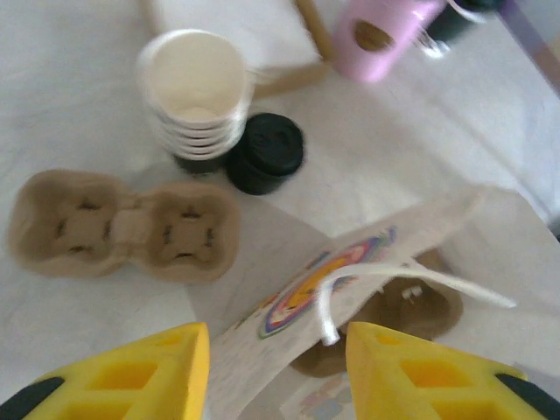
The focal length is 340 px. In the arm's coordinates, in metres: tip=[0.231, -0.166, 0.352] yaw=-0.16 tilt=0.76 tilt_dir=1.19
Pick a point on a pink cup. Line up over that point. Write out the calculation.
Pink cup: pixel (385, 40)
Going straight down, the gripper lands at: (217, 316)
Offset right in the image ≈ 0.193 m
Offset up in the image ≈ 0.338 m
Image right, in the arm's axes = (cos(yaw), sin(yaw)) = (cos(-0.16), sin(-0.16)) = (0.987, -0.159)
Image up, in the arm's axes = (-sin(yaw), cos(yaw)) = (0.159, 0.987)
Move = offset right × image right + offset up × image up = 0.193 × (0.987, -0.159) + 0.338 × (0.159, 0.987) = (0.244, 0.303) m
New position = tip + move = (0.231, -0.166) + (0.244, 0.303) = (0.475, 0.137) m
Distance to move = √(0.244² + 0.303²) = 0.389 m
Already lined up (within 0.02 m)? 0.389 ≥ 0.02, so no
